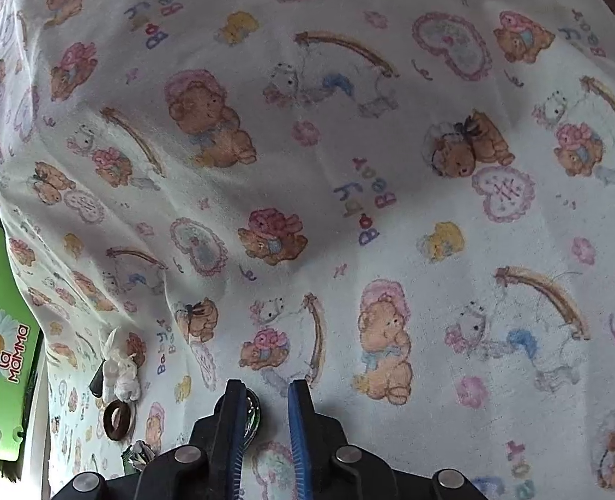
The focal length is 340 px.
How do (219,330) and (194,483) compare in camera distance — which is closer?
(194,483)

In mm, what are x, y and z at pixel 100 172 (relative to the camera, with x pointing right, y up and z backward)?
(-102, 43, -143)

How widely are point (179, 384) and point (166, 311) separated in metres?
0.048

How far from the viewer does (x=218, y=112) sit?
0.122 meters

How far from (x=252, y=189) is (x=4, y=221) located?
20.1 cm

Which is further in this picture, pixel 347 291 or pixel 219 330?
pixel 219 330

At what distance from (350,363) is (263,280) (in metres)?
0.065

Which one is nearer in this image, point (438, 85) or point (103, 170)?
point (438, 85)

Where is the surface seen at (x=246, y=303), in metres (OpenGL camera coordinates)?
(-0.031, -0.027, -0.169)

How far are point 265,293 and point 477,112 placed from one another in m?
0.133

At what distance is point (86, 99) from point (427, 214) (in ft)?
0.515

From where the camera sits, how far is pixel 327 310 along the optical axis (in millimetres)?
143

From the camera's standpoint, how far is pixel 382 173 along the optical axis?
0.453ft

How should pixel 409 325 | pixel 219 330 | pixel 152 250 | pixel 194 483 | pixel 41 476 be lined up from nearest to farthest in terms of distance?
pixel 194 483, pixel 409 325, pixel 219 330, pixel 152 250, pixel 41 476

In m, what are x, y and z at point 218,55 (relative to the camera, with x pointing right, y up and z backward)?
(-0.033, 0.080, -0.117)

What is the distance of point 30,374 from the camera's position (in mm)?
390

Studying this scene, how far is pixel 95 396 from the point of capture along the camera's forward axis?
23.6 cm

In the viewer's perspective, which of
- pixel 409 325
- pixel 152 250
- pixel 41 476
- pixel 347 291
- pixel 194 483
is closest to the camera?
pixel 194 483

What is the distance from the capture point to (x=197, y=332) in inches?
6.51

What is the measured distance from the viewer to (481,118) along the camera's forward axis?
12.3cm

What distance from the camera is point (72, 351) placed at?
0.960ft

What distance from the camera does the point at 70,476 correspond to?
0.226 metres

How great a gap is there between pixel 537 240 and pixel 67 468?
0.442m
